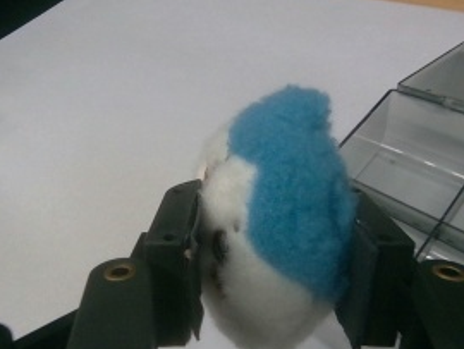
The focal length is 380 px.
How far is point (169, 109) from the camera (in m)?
0.338
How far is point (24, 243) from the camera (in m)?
0.276
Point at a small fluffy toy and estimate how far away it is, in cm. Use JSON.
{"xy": [279, 198], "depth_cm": 8.0}
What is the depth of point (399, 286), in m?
0.074
